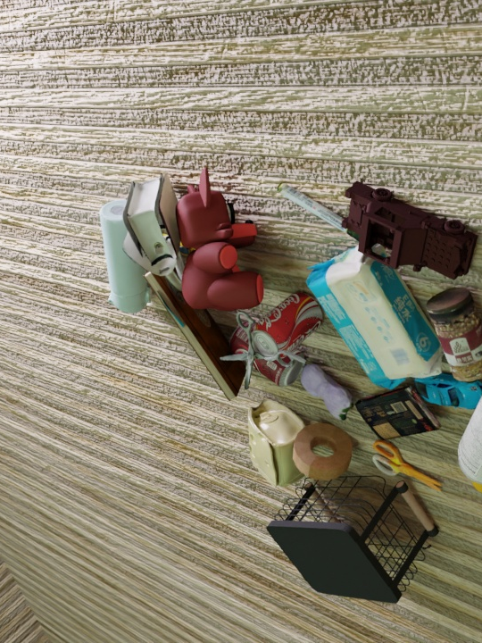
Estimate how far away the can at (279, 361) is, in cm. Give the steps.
Edge pixels: (235, 329), (300, 375)
Physical size across the view ~ 12.5 cm
Size in pixels = sqrt((300 - 235)**2 + (375 - 329)**2) = 80 px
Focal length ~ 820 px
Distance from the camera = focal length * physical size / size in pixels = 820 * 12.5 / 80 = 128.1 cm
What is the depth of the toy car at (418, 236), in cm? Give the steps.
Edge pixels: (345, 195), (474, 250)
Physical size across the view ~ 16.9 cm
Size in pixels = sqrt((474 - 345)**2 + (250 - 195)**2) = 140 px
Distance from the camera = focal length * physical size / size in pixels = 820 * 16.9 / 140 = 99.0 cm
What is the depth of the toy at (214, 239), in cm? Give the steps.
Edge pixels: (206, 168), (217, 310)
Physical size across the view ~ 20.4 cm
Size in pixels = sqrt((217 - 206)**2 + (310 - 168)**2) = 142 px
Distance from the camera = focal length * physical size / size in pixels = 820 * 20.4 / 142 = 117.8 cm
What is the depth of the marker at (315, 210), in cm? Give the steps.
Edge pixels: (278, 187), (356, 234)
Physical size across the view ~ 12.1 cm
Size in pixels = sqrt((356 - 278)**2 + (234 - 187)**2) = 91 px
Distance from the camera = focal length * physical size / size in pixels = 820 * 12.1 / 91 = 109.0 cm
